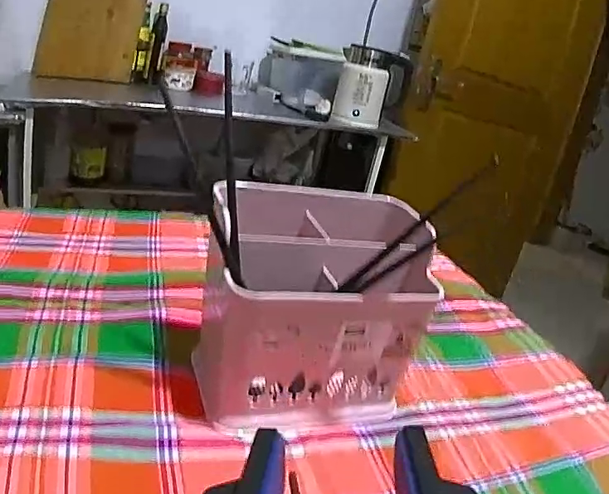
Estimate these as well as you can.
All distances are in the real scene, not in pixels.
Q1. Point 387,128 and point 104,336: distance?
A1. about 127.6 centimeters

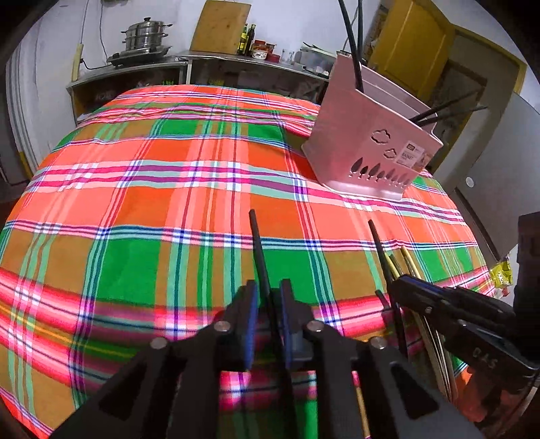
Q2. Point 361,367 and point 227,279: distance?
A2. about 9.3 centimeters

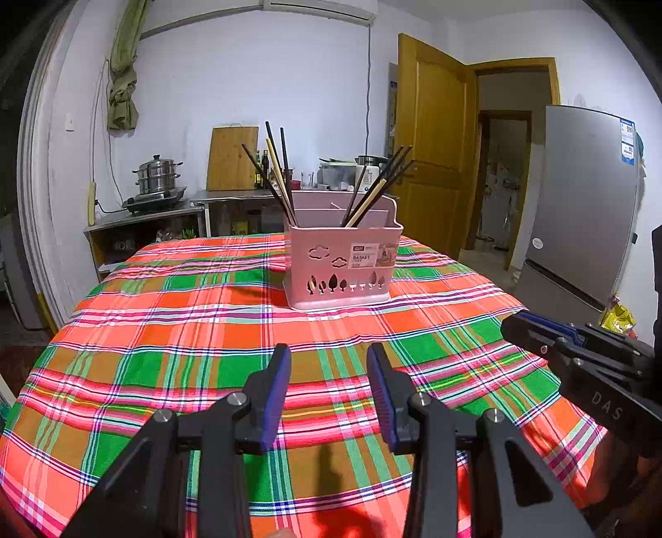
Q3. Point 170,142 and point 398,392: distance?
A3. about 185.4 centimeters

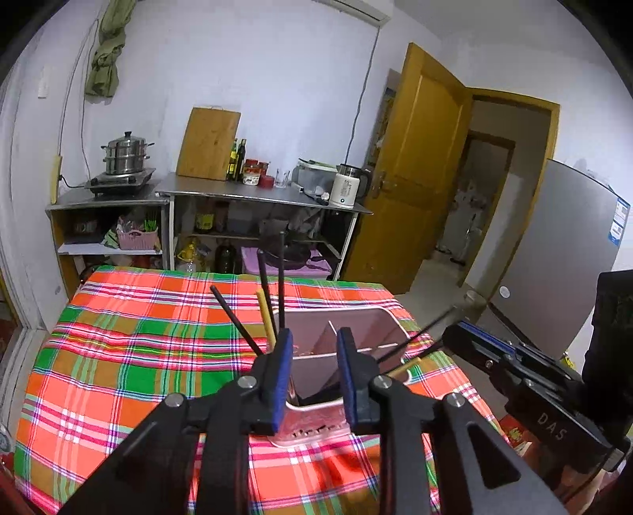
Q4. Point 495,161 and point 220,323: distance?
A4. about 373.1 centimeters

